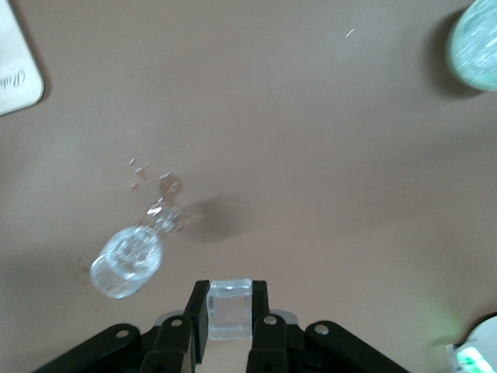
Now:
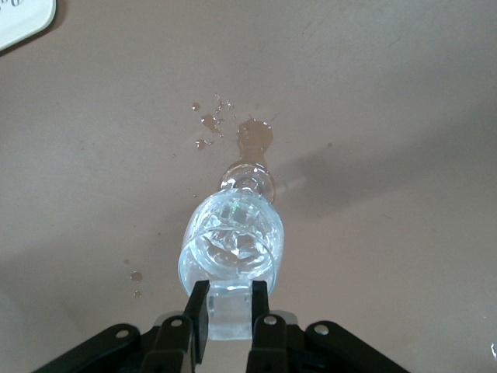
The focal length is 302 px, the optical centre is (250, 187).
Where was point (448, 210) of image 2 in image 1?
[298, 243]
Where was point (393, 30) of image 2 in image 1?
[260, 127]
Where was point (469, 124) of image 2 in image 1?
[309, 190]
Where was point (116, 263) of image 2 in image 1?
[73, 260]
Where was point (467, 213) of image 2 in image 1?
[310, 246]
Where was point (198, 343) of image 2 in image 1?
on the gripper
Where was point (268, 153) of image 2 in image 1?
[179, 196]
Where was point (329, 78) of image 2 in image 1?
[220, 153]
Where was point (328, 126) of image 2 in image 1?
[219, 182]
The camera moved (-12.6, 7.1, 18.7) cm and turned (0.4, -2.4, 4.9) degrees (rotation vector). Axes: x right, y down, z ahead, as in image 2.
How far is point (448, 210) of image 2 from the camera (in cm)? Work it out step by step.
Match in image 1: (298, 243)
Lens distortion: small
Corrected for the turn = (298, 243) rotated by (-0.4, 2.4, -4.9) degrees = (316, 241)
Parallax in x = 316 − 448 = -132 px
Pixels from centre = 316 − 250 = 66 px
Depth = (focal length × move right − pixels from centre × move ahead) / parallax = (302 × (-12.6) − 66 × 18.7) / (-132) = (-3805.2 − 1234.2) / (-132) = -5039.4 / (-132) = 38.2 cm
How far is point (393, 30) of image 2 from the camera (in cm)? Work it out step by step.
Match in image 1: (260, 127)
Lens distortion: small
Corrected for the turn = (260, 127) rotated by (-0.4, 2.4, -4.9) degrees = (268, 128)
Parallax in x = 268 − 393 = -125 px
Pixels from centre = 268 − 250 = 18 px
Depth = (focal length × move right − pixels from centre × move ahead) / parallax = (302 × (-12.6) − 18 × 18.7) / (-125) = (-3805.2 − 336.6) / (-125) = -4141.8 / (-125) = 33.1 cm
